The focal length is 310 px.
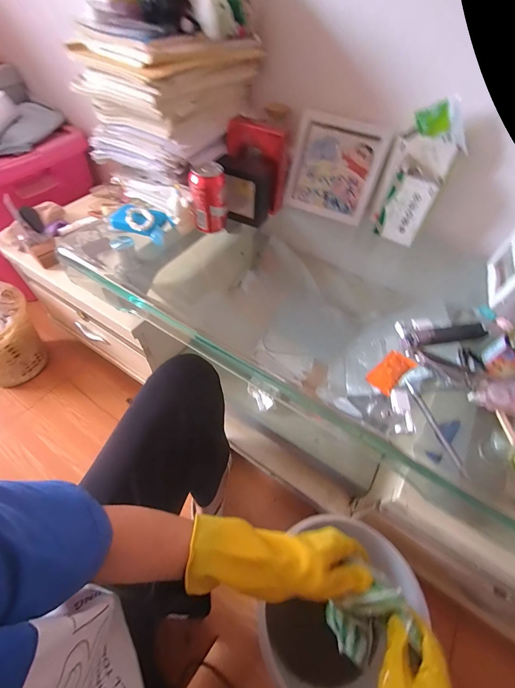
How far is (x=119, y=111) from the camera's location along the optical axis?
1.795 feet

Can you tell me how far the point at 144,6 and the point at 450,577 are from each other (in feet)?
3.684

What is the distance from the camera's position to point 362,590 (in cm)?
38.1

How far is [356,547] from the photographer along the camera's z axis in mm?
412

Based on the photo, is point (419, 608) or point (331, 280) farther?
point (331, 280)

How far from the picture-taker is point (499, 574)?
0.467 m

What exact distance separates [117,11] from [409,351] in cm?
69.7

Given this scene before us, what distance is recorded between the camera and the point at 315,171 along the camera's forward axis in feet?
2.071

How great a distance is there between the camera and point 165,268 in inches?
27.57

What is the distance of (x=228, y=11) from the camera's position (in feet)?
1.553

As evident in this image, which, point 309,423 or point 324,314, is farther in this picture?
point 324,314

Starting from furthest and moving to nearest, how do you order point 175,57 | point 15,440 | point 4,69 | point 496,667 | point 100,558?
1. point 4,69
2. point 15,440
3. point 496,667
4. point 175,57
5. point 100,558

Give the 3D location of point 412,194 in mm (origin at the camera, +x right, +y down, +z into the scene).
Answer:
(280, -269, 557)

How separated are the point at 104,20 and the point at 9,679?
79.1cm

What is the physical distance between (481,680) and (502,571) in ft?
1.261

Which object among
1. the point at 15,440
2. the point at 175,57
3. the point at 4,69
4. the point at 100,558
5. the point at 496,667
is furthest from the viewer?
the point at 4,69

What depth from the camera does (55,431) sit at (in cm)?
88.1

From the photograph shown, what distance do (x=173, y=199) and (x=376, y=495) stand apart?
67.5cm

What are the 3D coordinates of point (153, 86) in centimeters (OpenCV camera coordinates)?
(-15.9, -39.5, 47.3)

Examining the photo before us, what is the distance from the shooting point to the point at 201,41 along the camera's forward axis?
499 mm

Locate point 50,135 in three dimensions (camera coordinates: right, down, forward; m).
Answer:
(-0.667, -0.670, 0.993)

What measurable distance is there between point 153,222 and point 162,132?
0.486 feet

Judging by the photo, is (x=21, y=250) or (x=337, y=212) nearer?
(x=337, y=212)
